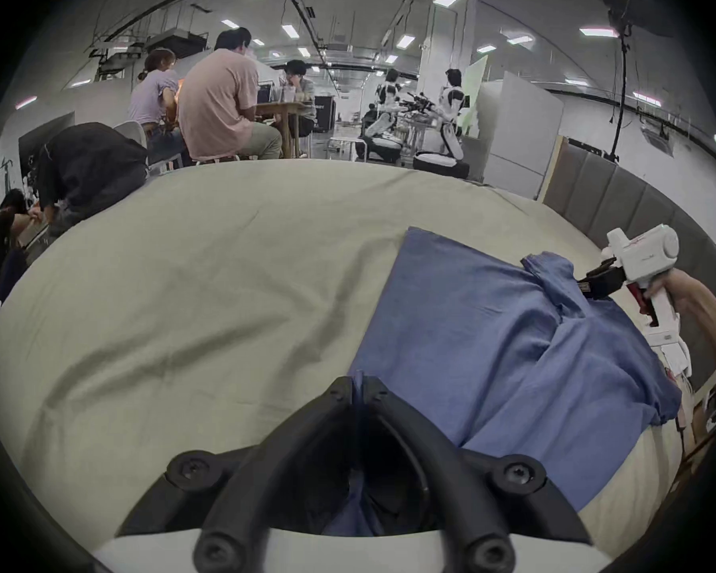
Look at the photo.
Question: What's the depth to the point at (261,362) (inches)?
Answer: About 5.9 inches.

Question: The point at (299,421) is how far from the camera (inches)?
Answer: The camera is 2.9 inches from the point at (299,421).

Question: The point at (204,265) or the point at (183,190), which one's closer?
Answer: The point at (204,265), it seems.

